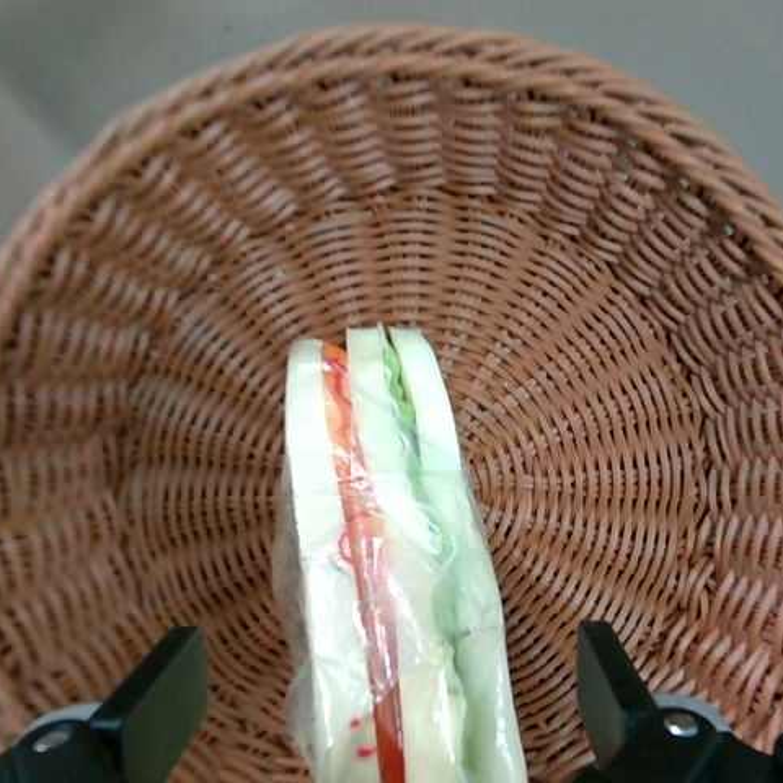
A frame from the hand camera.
The wedge seen at (390, 588) sits 13 millimetres from the gripper's fingertips.
